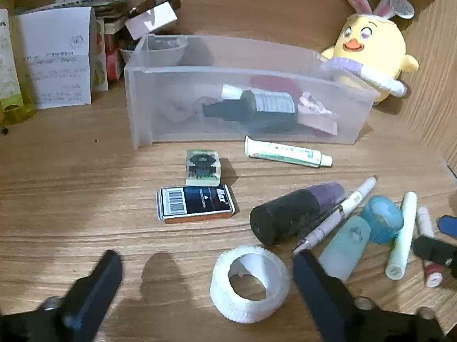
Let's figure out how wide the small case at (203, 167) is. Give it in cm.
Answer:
2.6 cm
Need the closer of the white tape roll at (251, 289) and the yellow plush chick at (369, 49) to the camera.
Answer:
The white tape roll.
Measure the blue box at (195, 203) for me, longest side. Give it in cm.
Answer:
Roughly 5.3 cm.
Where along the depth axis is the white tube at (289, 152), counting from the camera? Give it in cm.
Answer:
Looks like 21.4 cm.
